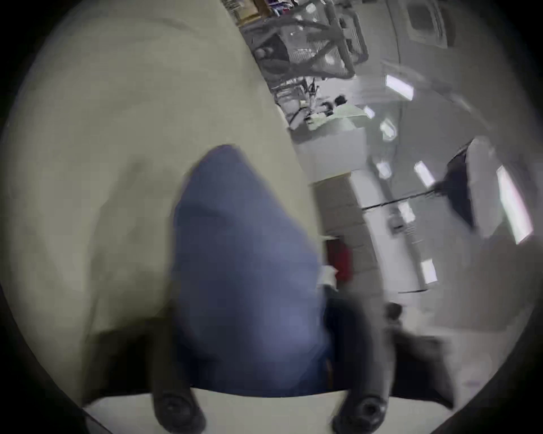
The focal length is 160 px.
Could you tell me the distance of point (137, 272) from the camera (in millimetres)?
65

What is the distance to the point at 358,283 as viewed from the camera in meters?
0.814

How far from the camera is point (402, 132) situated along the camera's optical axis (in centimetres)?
465.5

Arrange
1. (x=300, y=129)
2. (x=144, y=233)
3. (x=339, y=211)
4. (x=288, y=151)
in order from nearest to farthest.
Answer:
(x=144, y=233), (x=288, y=151), (x=339, y=211), (x=300, y=129)

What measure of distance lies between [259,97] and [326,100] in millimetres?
2677

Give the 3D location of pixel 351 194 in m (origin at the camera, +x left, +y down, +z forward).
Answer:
(-0.602, -0.175, 1.124)

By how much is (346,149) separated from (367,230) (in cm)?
264.6

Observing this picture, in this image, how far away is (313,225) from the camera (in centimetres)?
92.6

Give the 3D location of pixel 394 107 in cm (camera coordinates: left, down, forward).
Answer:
(-484.3, -434.9, 413.3)

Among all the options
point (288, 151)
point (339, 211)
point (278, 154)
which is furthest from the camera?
point (339, 211)

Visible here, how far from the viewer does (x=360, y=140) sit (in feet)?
8.884

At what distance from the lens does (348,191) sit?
3.754 feet

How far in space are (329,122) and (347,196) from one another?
2.917 m

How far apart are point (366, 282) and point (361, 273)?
69mm

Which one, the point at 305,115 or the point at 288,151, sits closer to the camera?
the point at 288,151

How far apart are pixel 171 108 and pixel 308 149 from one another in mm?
3336

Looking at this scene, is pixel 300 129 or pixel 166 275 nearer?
pixel 166 275

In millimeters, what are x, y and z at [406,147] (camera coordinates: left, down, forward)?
(-5625, -2927, 4755)

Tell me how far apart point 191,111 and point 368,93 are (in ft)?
22.137

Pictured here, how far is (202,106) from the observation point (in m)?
0.150

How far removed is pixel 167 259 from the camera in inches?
3.43

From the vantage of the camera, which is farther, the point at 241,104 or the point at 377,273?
the point at 377,273

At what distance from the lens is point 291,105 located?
9.575ft
